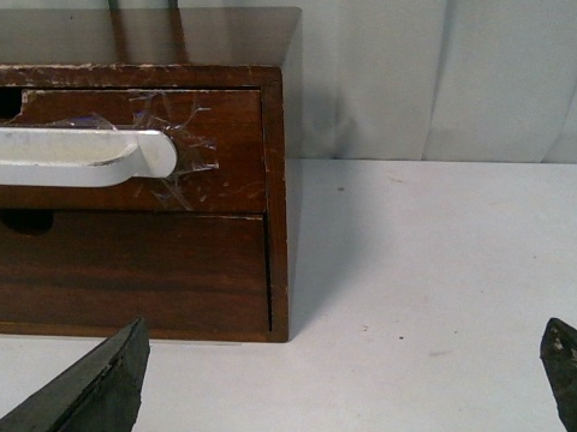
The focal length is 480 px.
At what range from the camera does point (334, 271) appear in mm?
457

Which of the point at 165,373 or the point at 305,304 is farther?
the point at 305,304

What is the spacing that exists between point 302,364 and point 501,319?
174 mm

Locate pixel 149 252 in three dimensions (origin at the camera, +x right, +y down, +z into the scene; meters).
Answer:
(-0.096, 0.025, 0.331)

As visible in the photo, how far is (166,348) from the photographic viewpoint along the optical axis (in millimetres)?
373

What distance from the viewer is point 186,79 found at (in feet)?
0.882

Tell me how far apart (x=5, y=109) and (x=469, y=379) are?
361 millimetres

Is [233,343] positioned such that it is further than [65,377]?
Yes

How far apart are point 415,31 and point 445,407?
1.387 ft

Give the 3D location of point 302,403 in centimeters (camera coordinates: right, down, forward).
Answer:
(1.0, 13.0, 32.8)

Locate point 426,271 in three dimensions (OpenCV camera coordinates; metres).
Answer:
(0.132, 0.054, 0.455)

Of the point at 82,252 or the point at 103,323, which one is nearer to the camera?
the point at 82,252

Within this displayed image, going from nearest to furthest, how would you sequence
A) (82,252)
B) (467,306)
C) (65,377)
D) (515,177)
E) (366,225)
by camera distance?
(65,377)
(82,252)
(467,306)
(366,225)
(515,177)

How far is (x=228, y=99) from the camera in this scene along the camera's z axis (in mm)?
272

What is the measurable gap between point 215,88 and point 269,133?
40 mm

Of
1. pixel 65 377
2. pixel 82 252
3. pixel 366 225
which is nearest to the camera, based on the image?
pixel 65 377

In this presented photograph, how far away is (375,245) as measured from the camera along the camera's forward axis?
1.624 ft

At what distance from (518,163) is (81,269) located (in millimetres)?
571

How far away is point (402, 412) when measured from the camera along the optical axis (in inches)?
12.57

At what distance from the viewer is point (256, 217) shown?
0.310m

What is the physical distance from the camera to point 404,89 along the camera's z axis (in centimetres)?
60.1

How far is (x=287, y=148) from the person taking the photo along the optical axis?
0.297 m

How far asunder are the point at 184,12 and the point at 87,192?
0.821ft
